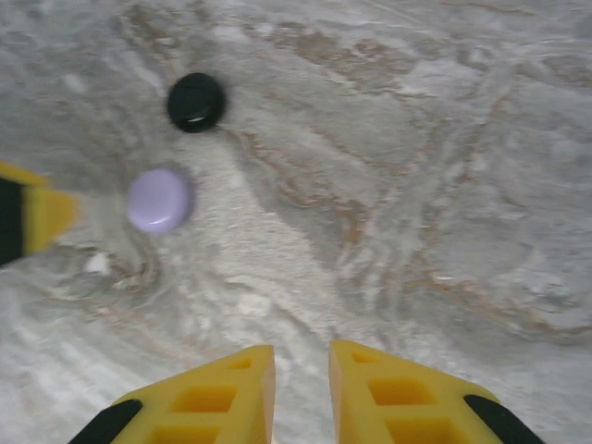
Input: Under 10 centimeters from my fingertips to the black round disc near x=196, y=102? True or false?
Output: False
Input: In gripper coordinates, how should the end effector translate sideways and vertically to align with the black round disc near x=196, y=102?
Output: Left 7.8 centimeters; up 3.8 centimeters
